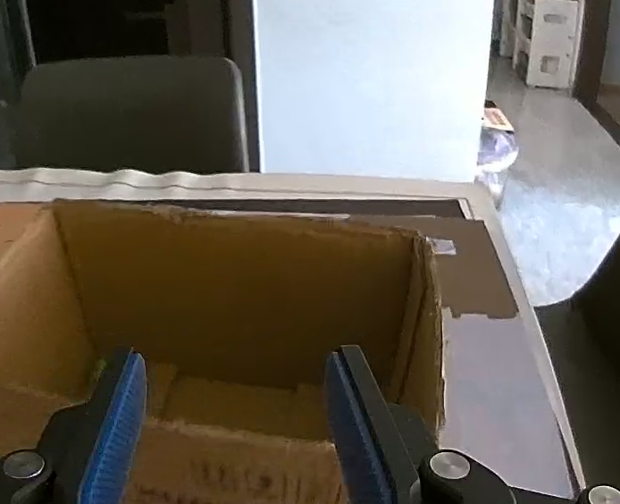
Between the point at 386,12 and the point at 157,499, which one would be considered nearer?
the point at 157,499

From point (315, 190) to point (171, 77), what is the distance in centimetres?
28.8

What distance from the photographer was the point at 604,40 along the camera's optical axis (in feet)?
9.587

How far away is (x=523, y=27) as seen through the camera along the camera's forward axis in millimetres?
3233

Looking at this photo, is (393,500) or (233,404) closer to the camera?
(393,500)

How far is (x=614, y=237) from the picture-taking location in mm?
1896

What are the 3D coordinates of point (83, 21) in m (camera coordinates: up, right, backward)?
(1.470, -1.417, -3.071)

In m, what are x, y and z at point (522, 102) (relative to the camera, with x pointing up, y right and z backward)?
(0.855, 1.279, -3.018)

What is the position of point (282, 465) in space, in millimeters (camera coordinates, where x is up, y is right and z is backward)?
(-79, -8, -195)

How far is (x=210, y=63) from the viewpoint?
741mm

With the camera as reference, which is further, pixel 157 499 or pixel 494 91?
pixel 494 91

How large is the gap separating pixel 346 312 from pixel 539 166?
2.293 m

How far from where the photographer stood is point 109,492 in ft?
0.263

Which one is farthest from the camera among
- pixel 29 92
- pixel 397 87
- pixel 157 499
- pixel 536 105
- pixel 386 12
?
pixel 536 105

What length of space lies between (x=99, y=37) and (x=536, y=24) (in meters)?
2.774

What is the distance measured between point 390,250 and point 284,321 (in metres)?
0.086

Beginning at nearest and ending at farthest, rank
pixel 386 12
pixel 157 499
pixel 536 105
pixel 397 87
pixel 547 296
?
1. pixel 157 499
2. pixel 386 12
3. pixel 397 87
4. pixel 547 296
5. pixel 536 105

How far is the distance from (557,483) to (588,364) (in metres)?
0.457

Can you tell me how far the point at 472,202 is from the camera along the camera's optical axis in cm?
62.5

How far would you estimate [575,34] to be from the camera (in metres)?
2.991

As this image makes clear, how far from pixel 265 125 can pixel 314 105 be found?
0.140 m

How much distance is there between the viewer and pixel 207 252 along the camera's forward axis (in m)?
0.323

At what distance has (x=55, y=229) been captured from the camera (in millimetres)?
324
